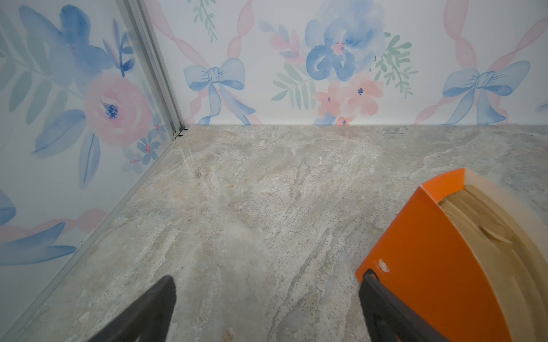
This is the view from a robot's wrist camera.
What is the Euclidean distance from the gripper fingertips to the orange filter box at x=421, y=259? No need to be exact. 102 millimeters
